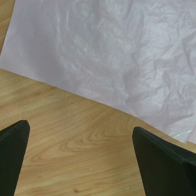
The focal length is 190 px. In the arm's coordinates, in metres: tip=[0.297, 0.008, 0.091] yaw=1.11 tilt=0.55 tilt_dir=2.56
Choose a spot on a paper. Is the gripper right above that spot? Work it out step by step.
Paper: pixel (134, 56)
Where the gripper would land: (74, 99)
Gap right in the image ≈ 0.066 m
Gap up in the image ≈ 0.052 m
Image right, in the arm's axes = (cos(yaw), sin(yaw)) = (cos(1.11), sin(1.11)) = (0.445, 0.896)
Image up, in the arm's axes = (-sin(yaw), cos(yaw)) = (-0.896, 0.445)
Move = gap right · image right + gap up · image up = 0.066 · (0.445, 0.896) + 0.052 · (-0.896, 0.445) = (-0.017, 0.082) m
Goal = tip + move = (0.297, 0.008) + (-0.017, 0.082) = (0.280, 0.090) m
Length of the move = √((-0.017)² + 0.082²) = 0.084 m
Lined up (within 0.02 m)? 0.084 ≥ 0.02, so no
